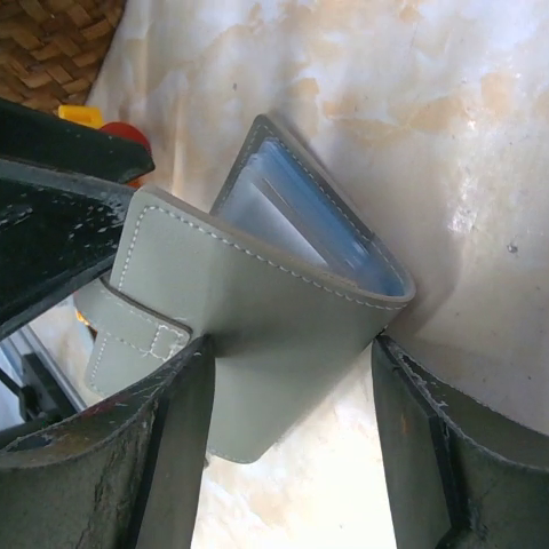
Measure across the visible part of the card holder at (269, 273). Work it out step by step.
Real span ≈ 7.8 cm
Edge pixels: (133, 200), (320, 398)
Span in the image = √((320 - 133)² + (398 - 200)²) = 272 px
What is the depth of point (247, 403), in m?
0.154
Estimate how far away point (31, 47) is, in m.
0.225
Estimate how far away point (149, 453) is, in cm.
8.3
